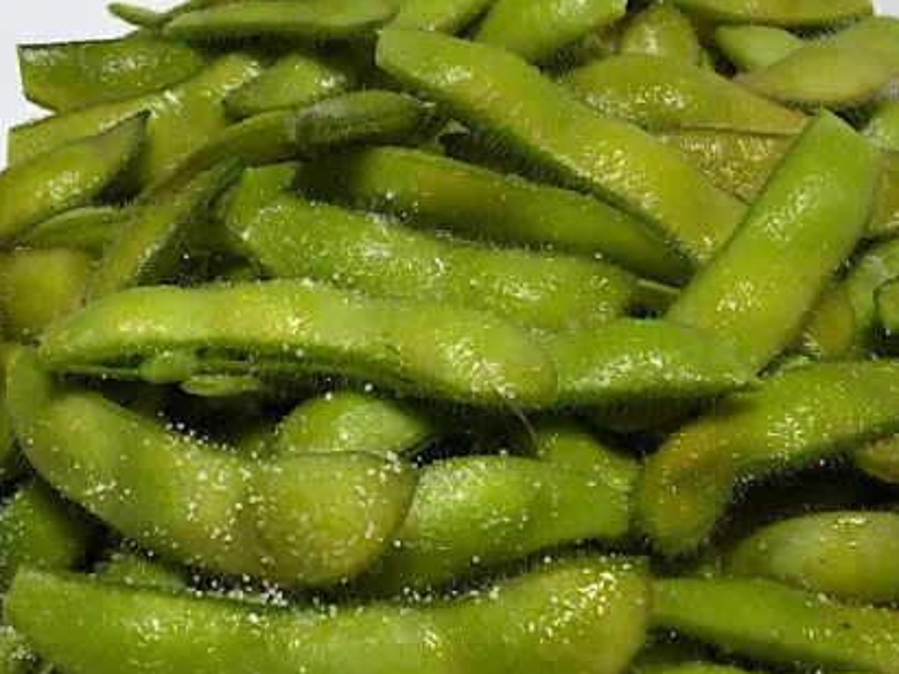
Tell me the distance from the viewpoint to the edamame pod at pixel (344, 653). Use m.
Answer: 0.20
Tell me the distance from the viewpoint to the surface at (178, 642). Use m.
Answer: 0.20
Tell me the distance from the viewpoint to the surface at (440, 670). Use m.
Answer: 0.20
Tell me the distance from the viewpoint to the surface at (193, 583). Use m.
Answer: 0.21
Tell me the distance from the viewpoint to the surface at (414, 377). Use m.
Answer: 0.21
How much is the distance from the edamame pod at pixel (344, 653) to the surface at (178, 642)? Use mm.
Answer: 18
